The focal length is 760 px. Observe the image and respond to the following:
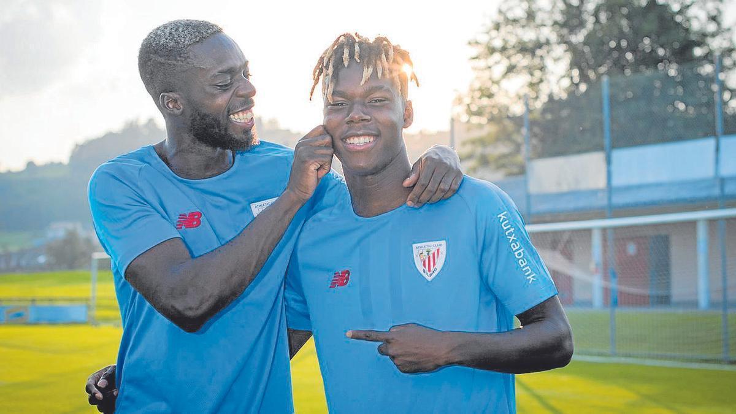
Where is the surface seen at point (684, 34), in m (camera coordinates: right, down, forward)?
(12.82, -6.99, 30.77)

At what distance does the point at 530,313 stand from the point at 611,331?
11.6 meters

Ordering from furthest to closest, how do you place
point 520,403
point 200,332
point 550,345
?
point 520,403
point 200,332
point 550,345

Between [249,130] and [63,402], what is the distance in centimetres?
788

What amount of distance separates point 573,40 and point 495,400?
3246cm

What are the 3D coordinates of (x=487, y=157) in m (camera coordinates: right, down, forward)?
(3.63, -1.49, 23.11)

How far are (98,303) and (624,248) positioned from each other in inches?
811

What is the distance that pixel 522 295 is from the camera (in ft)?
7.14

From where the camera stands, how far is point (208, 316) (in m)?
2.28

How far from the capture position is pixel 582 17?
107 feet

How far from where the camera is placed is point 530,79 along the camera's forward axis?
3328 cm

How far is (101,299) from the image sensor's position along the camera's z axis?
29625mm

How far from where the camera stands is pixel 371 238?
241cm

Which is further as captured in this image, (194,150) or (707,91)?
(707,91)

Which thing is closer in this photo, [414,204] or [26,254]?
[414,204]

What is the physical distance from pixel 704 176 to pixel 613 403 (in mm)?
5584

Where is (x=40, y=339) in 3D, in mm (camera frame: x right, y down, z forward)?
(-7613, 3077, 17625)

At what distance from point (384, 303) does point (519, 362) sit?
0.46 m

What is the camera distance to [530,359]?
6.84ft

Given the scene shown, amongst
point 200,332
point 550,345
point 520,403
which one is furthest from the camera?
point 520,403

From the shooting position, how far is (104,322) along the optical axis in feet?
75.6

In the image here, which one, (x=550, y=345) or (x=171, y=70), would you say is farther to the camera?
(x=171, y=70)

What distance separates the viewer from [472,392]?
2240 millimetres
